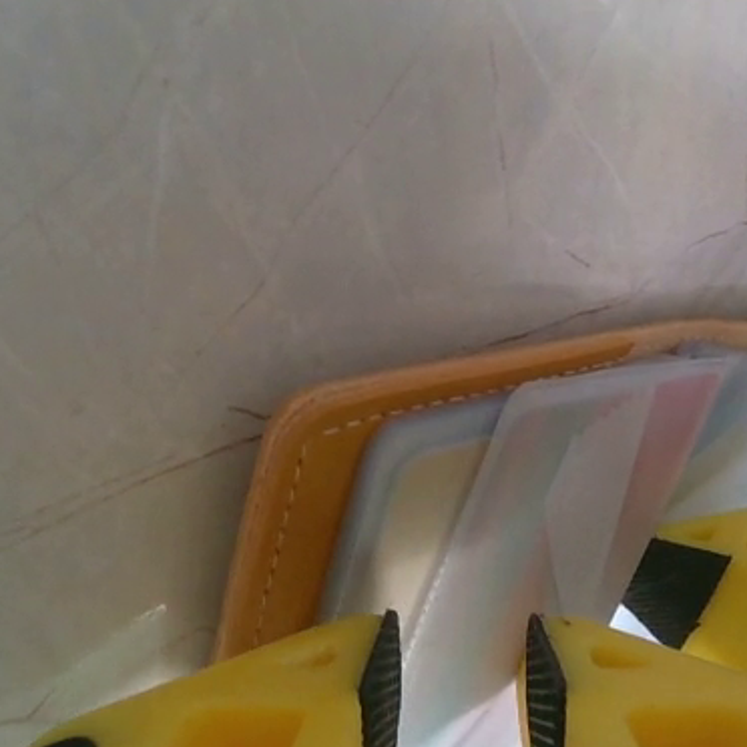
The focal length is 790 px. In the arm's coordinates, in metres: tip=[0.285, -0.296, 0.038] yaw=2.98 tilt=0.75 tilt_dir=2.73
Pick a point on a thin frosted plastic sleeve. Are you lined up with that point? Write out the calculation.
Thin frosted plastic sleeve: at (521, 478)
Where the gripper would land if it went straight down: (408, 601)
Offset right in the image ≈ 0.019 m
Offset up in the image ≈ 0.010 m
Image right, in the arm's axes = (cos(yaw), sin(yaw)) = (cos(2.98), sin(2.98)) = (-0.987, 0.161)
Image up, in the arm's axes = (-sin(yaw), cos(yaw)) = (-0.161, -0.987)
Move = offset right × image right + offset up × image up = 0.019 × (-0.987, 0.161) + 0.010 × (-0.161, -0.987) = (-0.020, -0.007) m
New position = tip + move = (0.285, -0.296) + (-0.020, -0.007) = (0.265, -0.303) m
Distance to move = √((-0.020)² + (-0.007)²) = 0.021 m
Lined up (within 0.02 m)? 0.021 ≥ 0.02, so no
